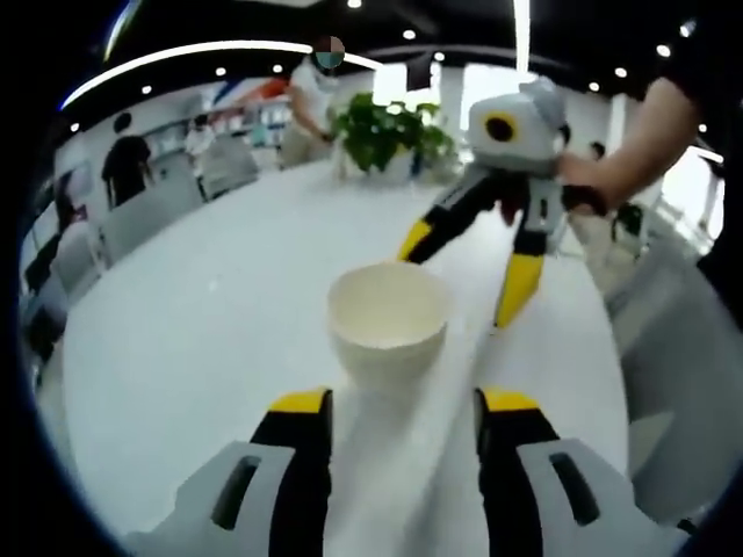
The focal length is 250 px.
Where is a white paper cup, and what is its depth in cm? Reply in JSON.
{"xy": [388, 308], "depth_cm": 13.2}
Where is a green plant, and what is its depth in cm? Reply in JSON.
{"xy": [375, 132], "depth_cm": 60.6}
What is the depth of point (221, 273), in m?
0.36
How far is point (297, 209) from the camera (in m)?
0.59
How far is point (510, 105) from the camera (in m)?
0.14
